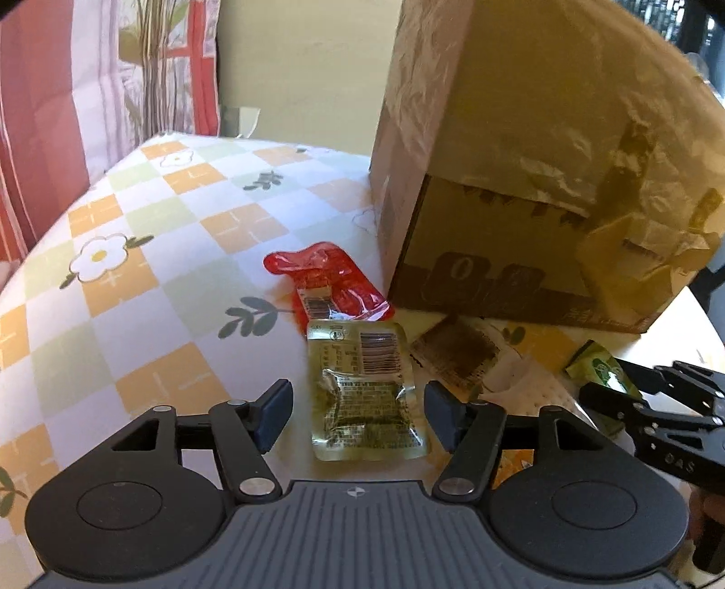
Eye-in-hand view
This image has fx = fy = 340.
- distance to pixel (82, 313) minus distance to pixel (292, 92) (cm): -92.9
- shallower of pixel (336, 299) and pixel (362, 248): pixel (336, 299)
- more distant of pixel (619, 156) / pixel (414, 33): pixel (414, 33)
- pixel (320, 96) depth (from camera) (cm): 112.7
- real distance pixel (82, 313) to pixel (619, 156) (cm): 34.6
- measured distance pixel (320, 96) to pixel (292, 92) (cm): 11.0
